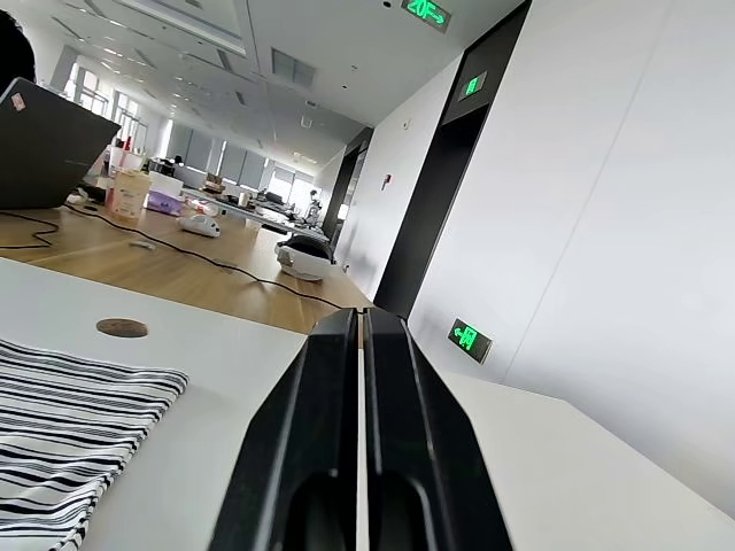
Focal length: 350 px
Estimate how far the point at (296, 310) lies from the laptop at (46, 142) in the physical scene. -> 53.2 centimeters
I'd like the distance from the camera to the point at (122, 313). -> 40.6 centimeters
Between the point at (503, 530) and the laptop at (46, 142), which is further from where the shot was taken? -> the laptop at (46, 142)
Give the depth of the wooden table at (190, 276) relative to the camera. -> 64.5 centimeters
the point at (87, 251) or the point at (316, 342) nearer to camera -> the point at (316, 342)
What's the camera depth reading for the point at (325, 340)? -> 7.5 centimeters
